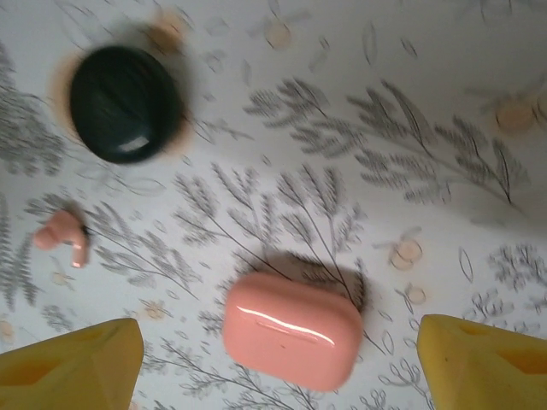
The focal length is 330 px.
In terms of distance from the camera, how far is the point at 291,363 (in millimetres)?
137

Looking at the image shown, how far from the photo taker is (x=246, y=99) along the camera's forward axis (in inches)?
5.41

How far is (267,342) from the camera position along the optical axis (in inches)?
5.43

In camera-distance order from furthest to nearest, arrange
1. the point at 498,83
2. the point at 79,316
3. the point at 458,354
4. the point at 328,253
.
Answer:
1. the point at 79,316
2. the point at 328,253
3. the point at 498,83
4. the point at 458,354

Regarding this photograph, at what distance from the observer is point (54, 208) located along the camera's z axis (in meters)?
0.180

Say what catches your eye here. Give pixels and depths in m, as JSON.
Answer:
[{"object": "disc", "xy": [124, 103], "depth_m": 0.130}, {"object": "salmon-pink charging case", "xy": [292, 330], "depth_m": 0.133}]

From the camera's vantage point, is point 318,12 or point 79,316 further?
point 79,316

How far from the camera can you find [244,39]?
0.132 m

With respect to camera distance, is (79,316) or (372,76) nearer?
(372,76)

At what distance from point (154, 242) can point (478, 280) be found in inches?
5.74

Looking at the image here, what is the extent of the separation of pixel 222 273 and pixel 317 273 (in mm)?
46

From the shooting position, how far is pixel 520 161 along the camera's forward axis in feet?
0.382

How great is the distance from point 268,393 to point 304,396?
19mm

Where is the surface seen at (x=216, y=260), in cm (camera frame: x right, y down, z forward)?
(-2.8, 2.6, 16.0)

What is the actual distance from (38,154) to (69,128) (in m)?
0.027

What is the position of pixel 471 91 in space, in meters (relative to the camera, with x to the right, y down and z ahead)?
(0.068, -0.040, 0.116)

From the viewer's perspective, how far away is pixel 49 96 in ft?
0.536

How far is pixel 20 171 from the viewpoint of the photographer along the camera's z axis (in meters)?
0.180
